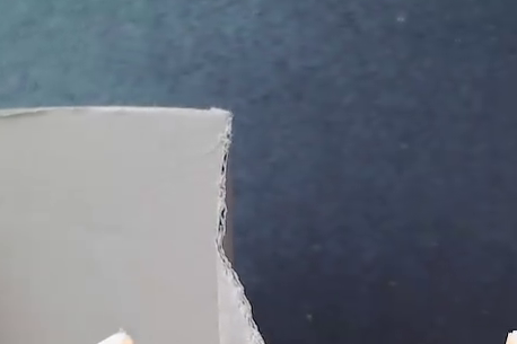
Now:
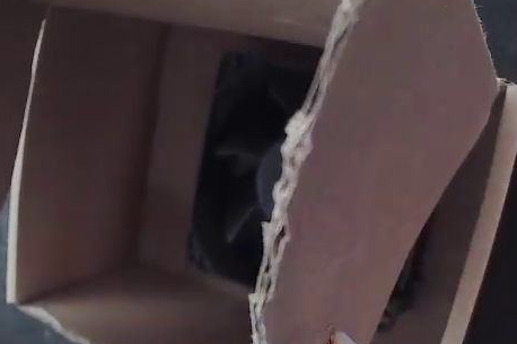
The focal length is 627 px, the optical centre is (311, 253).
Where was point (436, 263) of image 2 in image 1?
out of view
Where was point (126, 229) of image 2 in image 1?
out of view
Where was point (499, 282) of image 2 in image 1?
out of view
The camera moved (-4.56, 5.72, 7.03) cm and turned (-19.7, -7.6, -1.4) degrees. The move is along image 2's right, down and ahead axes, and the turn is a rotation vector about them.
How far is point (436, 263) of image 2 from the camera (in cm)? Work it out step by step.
Match in image 1: out of view, so can't triangulate
Depth by eye ≈ 25.9 cm
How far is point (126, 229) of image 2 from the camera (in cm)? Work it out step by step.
Match in image 1: out of view, so can't triangulate
Depth by eye ≈ 29.2 cm
